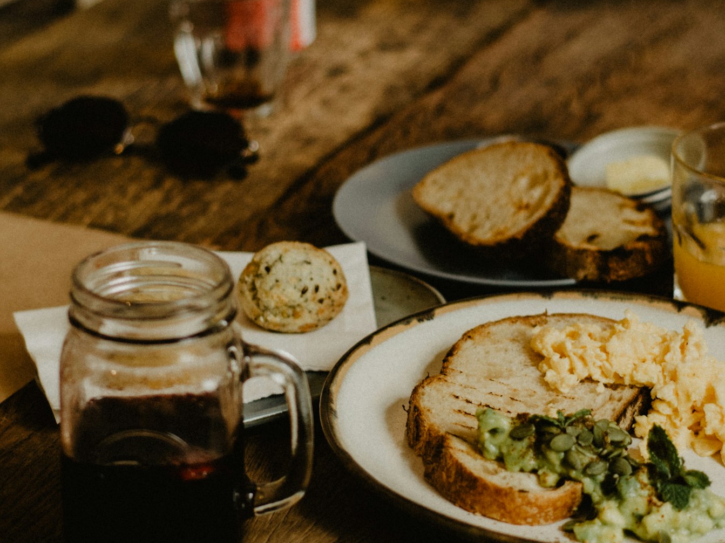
Q1. For the paper napkin seen at (x=296, y=345) and the point at (x=129, y=503), which is farther from the camera? Return JSON.
A1. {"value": "paper napkin seen at (x=296, y=345)"}

Q2. Let me know the depth of the scrambled egg seen at (x=685, y=388). [centimeters] Return JSON.
A2. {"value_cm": 82.3}

Q3. Tell me how far into the scene the glass mug with handle seen at (x=164, y=417) sits, measured from the camera. [centimeters] Return JSON.
A3. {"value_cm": 76.5}

Q4. i need the depth for the point at (x=222, y=504)
[centimeters] Return JSON.
A4. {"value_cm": 77.8}

Q5. Checking: how far is the point at (x=692, y=282) from my camera right now in centimeters? Return JSON.
A5. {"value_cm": 97.1}

Q6. Along the viewing direction, how far away is the point at (x=90, y=78) in centimeters? Return JSON.
A6. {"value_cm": 128.9}

